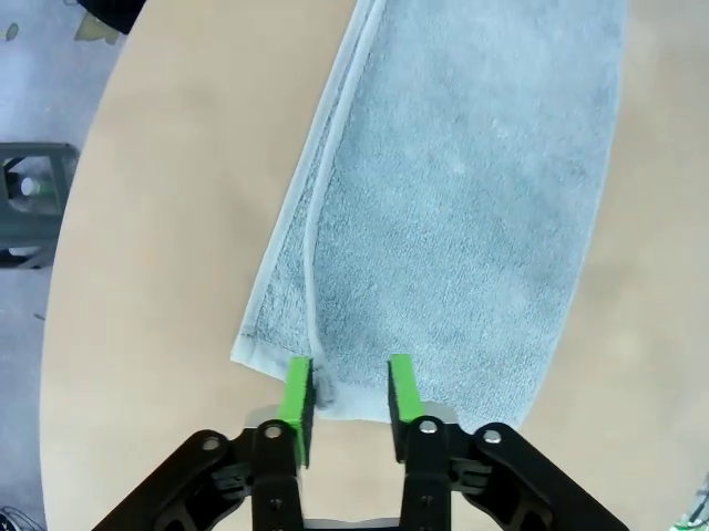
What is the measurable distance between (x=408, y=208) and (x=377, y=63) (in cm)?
8.1

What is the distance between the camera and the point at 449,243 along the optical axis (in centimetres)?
21.1

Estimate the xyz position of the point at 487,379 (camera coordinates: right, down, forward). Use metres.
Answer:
(0.079, 0.063, 0.222)

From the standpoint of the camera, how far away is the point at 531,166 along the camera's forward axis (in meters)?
0.21

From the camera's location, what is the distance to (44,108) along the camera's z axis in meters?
0.96

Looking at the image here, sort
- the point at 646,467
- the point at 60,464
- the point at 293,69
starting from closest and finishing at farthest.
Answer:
the point at 293,69, the point at 60,464, the point at 646,467

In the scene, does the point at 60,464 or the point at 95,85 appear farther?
the point at 95,85

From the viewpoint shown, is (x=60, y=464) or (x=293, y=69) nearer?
(x=293, y=69)

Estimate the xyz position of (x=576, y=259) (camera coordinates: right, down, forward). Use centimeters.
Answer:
(13.4, -0.8, 21.6)

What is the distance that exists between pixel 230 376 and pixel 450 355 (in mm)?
124

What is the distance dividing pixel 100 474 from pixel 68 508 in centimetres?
6.9

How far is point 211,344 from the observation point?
0.21 meters

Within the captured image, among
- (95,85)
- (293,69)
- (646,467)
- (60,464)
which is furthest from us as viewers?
(95,85)

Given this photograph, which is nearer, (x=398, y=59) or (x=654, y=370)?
(x=398, y=59)

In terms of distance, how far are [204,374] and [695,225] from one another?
1.151 ft

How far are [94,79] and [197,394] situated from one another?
4.051 feet

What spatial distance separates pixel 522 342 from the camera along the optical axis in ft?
0.72

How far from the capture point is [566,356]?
0.22 metres

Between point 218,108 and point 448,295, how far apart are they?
0.16 m

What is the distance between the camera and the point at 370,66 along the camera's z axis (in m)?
0.20

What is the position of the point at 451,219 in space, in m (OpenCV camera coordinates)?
(0.052, -0.028, 0.209)

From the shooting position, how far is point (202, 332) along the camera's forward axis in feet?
0.69

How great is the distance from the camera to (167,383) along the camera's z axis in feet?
0.70
